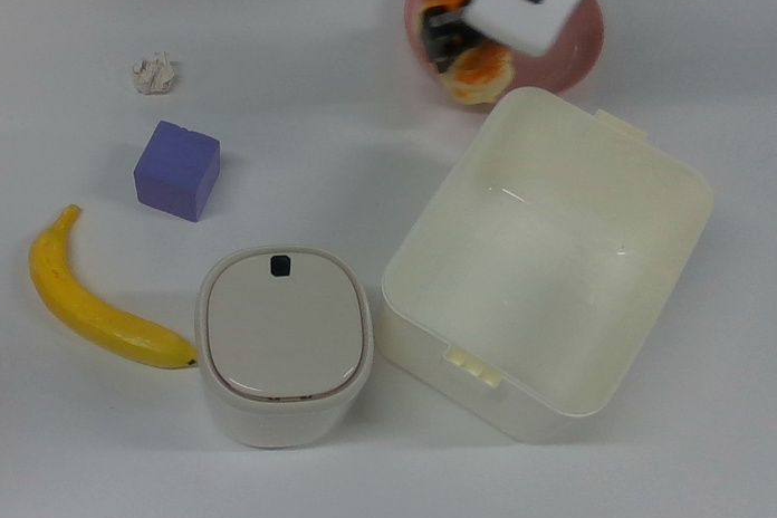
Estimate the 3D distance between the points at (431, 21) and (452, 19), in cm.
1.7
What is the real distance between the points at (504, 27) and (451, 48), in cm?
15.8
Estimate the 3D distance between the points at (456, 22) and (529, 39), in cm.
12.1
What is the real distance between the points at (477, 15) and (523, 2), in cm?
3.2
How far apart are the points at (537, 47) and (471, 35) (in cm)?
15.3
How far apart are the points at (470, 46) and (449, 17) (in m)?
0.042
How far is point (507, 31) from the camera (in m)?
0.700
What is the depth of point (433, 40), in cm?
81.3
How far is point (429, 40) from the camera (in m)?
0.823
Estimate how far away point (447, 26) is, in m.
0.811
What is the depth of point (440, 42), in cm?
82.1
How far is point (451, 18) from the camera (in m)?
0.807
